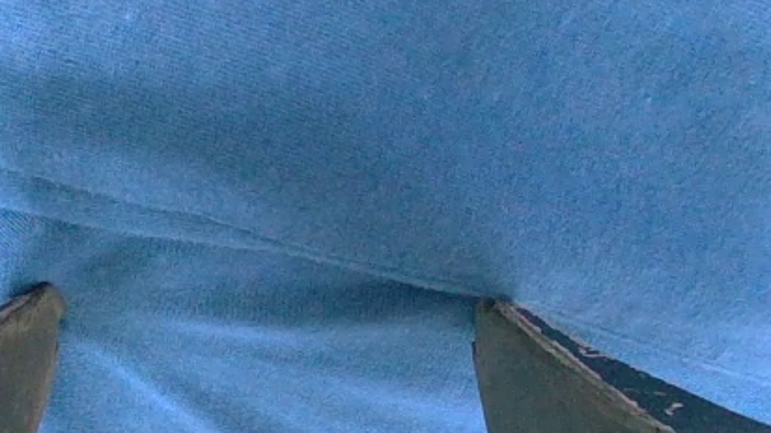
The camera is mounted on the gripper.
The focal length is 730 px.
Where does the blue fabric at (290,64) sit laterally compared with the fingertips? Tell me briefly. 0.6cm to the right.
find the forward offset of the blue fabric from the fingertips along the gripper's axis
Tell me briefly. Around 1.7cm to go.
